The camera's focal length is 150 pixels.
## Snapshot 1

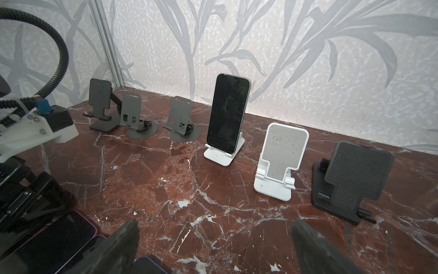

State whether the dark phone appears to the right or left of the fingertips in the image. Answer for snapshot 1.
Left

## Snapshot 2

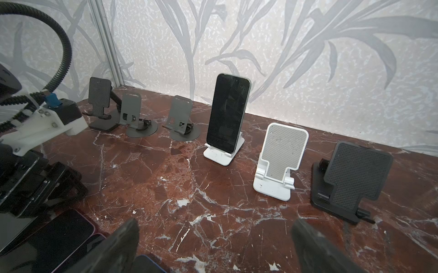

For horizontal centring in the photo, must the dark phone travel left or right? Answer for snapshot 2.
Right

